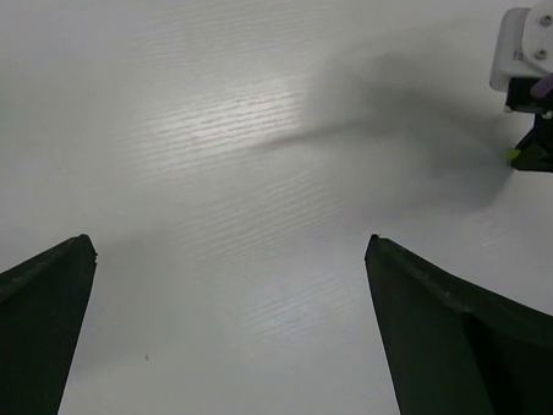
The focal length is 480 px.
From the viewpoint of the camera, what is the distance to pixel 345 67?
0.35m

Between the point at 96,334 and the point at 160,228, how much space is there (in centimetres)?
7.6

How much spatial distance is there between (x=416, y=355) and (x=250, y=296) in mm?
226

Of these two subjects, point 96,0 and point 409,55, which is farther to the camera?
point 409,55

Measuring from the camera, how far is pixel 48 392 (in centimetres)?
11.5

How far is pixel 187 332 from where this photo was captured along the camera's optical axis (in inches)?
12.37

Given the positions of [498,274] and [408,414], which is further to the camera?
[498,274]

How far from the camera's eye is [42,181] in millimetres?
273

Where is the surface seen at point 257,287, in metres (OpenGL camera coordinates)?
(-0.013, -0.054, -0.331)

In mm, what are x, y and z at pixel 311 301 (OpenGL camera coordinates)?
(25, -67, -349)

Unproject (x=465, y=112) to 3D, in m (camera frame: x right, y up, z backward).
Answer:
(0.152, 0.077, -0.392)

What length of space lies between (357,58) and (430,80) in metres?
0.07

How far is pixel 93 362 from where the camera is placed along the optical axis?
292 millimetres

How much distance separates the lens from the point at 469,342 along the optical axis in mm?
84

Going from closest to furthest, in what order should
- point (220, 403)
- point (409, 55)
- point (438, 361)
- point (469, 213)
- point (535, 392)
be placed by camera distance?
point (535, 392), point (438, 361), point (220, 403), point (409, 55), point (469, 213)

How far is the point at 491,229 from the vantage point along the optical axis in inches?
16.15

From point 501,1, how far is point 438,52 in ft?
0.26

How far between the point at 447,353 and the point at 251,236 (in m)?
0.24

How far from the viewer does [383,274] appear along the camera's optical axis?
0.441 feet

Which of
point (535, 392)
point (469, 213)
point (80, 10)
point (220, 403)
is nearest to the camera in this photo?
point (535, 392)

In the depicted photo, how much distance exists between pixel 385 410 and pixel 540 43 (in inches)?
11.02

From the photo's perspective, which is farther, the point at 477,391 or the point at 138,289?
the point at 138,289

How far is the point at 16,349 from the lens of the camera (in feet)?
0.33
